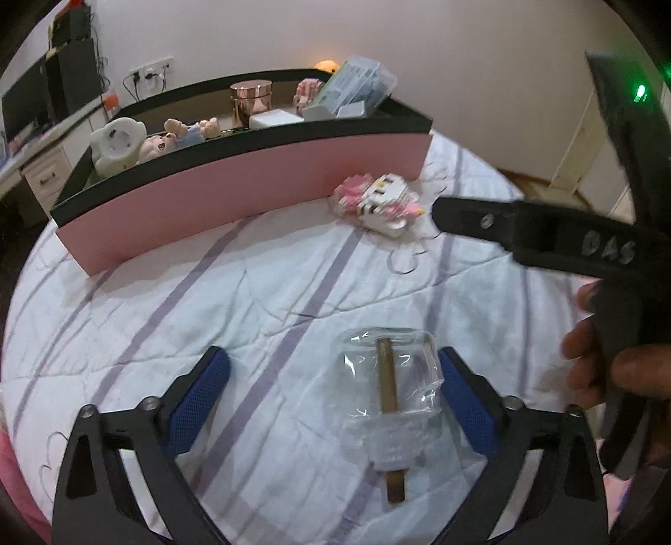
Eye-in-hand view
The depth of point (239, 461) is 3 inches.
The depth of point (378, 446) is 3 inches.
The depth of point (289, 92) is 12 inches.
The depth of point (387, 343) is 5 inches.
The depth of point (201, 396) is 3 inches.
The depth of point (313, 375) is 4 inches.
